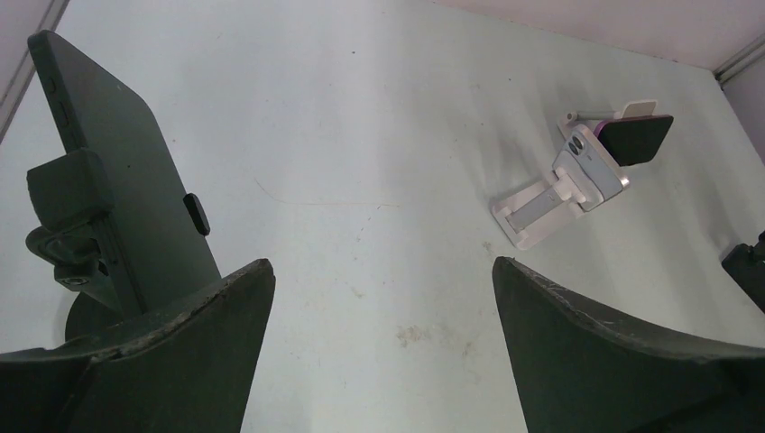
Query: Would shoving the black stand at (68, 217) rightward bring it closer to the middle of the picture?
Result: yes
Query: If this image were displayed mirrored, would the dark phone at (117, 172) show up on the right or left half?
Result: right
